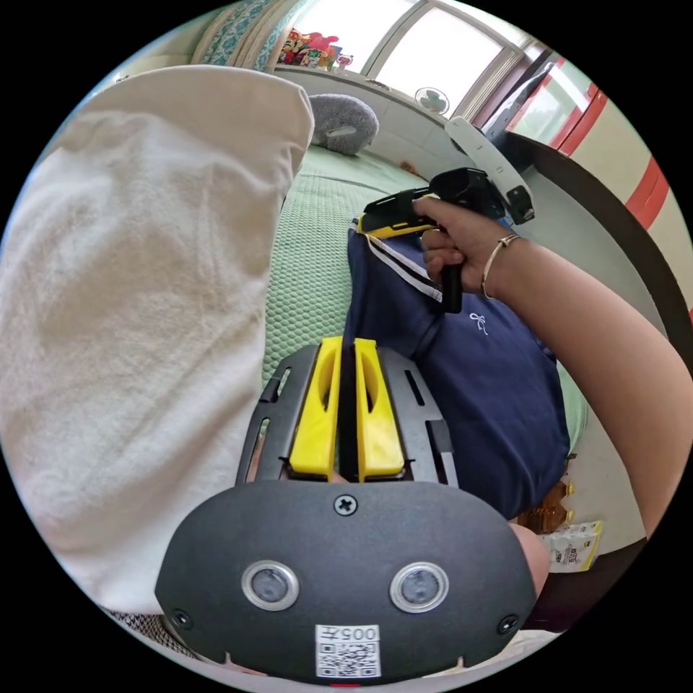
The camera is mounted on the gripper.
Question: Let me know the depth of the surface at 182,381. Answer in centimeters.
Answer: Maybe 7.7 centimeters.

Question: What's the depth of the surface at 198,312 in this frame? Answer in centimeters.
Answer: Around 8.6 centimeters.

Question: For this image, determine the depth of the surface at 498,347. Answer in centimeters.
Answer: About 34.2 centimeters.

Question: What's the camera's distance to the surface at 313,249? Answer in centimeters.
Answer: It's roughly 27.7 centimeters from the lens.

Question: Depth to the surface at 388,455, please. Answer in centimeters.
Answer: 6.6 centimeters, roughly.

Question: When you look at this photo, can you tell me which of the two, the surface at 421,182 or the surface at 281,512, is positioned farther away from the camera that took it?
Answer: Looks like the surface at 421,182.

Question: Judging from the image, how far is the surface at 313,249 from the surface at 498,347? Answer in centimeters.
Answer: ~38.5 centimeters

